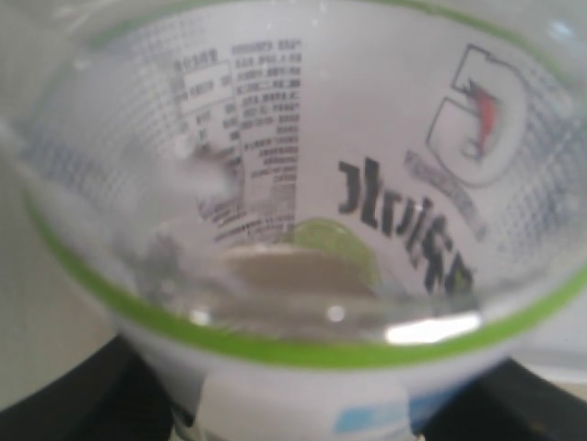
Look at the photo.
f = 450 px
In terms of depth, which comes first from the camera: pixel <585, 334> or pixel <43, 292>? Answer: Pixel <43, 292>
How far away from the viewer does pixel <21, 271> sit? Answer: Around 0.183 meters
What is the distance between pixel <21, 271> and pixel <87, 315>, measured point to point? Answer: Around 0.033 meters
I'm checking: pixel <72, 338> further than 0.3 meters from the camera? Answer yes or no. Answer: No
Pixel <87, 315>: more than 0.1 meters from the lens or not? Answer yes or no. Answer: Yes
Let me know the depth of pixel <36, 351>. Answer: Around 0.168 meters
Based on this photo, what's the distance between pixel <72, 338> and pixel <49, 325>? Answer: Around 0.010 meters
